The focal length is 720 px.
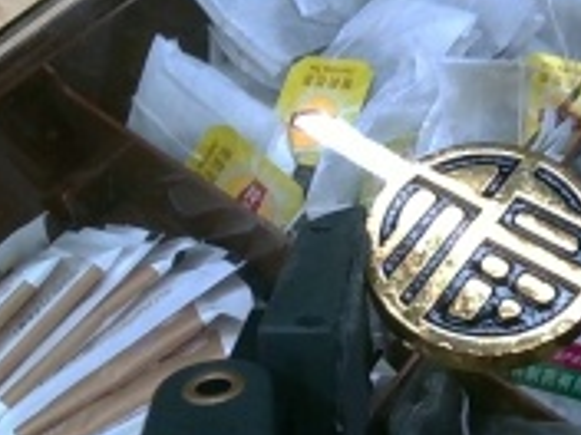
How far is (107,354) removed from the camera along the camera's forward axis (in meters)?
0.170

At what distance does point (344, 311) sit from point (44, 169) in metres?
0.155

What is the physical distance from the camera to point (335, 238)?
0.091 meters

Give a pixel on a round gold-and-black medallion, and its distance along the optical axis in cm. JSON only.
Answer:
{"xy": [486, 255], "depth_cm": 8.5}

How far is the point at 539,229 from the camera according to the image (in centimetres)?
8.5

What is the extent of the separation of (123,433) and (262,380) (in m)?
0.087

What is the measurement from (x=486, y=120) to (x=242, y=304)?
0.257 feet

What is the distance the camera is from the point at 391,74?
0.185 m

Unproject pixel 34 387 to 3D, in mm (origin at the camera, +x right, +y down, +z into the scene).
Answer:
(-55, 37, 171)

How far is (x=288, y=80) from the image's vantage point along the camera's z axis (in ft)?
0.669

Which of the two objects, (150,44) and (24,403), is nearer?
(24,403)

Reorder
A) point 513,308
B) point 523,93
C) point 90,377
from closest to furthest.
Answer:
point 513,308, point 90,377, point 523,93

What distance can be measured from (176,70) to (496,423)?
0.416ft

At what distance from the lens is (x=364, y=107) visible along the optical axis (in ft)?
0.605

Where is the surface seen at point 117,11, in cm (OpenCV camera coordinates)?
(-4.6, -5.6, 20.5)

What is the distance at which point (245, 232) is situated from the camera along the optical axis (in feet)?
0.569

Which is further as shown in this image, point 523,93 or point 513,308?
point 523,93

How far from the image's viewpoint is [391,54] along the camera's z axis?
19.0 centimetres
